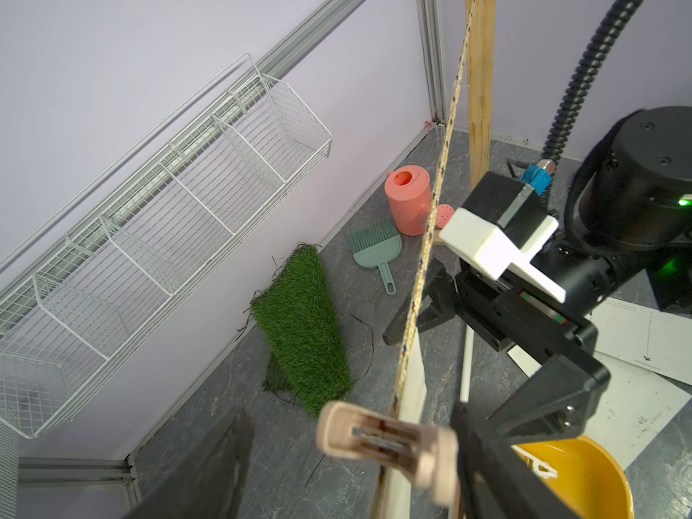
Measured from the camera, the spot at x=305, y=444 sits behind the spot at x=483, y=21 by 249 millimeters.
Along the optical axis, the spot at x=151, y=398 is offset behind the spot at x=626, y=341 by 209 millimeters.
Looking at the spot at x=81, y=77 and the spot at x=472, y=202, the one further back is the spot at x=81, y=77.
